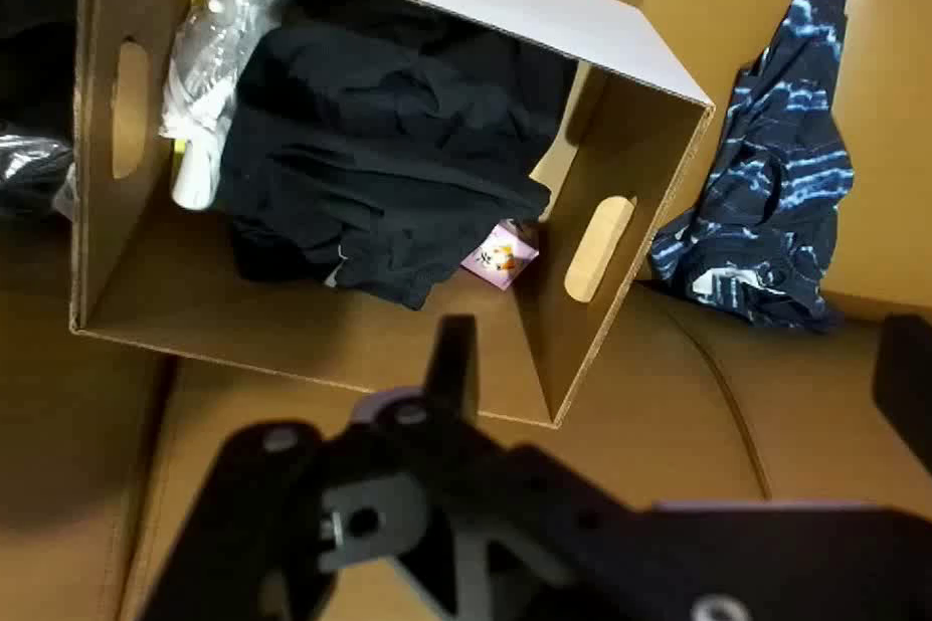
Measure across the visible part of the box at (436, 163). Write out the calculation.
Physical span ~ 40.0 cm
Edge pixels: (77, 156), (679, 169)
Span in pixels = sqrt((679 - 77)**2 + (169 - 156)**2) = 602 px
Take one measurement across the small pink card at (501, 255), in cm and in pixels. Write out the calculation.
Physical span ~ 5.8 cm
Edge pixels: (482, 277), (520, 236)
Span in pixels = sqrt((520 - 482)**2 + (277 - 236)**2) = 56 px
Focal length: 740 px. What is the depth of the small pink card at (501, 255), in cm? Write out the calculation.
Depth = focal length * physical span / span in pixels = 740 * 5.8 / 56 = 76.6 cm
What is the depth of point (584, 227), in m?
0.65
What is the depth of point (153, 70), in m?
0.57
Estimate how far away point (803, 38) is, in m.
0.79
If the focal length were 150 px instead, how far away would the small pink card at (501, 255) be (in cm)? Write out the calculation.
Depth = focal length * physical span / span in pixels = 150 * 5.8 / 56 = 15.5 cm
